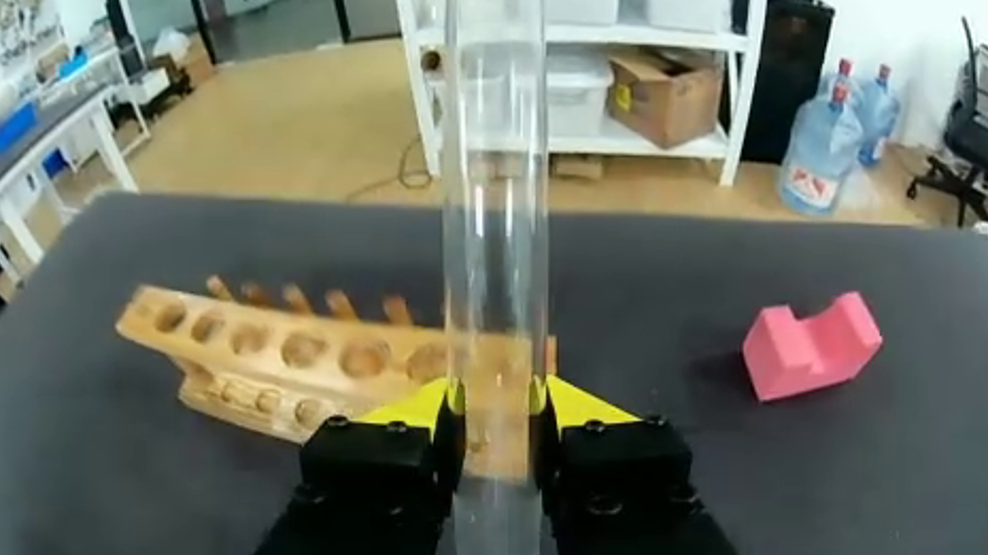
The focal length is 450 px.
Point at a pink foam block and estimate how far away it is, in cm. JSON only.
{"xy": [797, 356], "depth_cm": 20.0}
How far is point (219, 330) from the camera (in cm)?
18.1
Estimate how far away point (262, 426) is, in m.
0.22
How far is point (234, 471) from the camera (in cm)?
19.9
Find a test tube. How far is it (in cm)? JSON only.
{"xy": [494, 164], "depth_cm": 9.1}
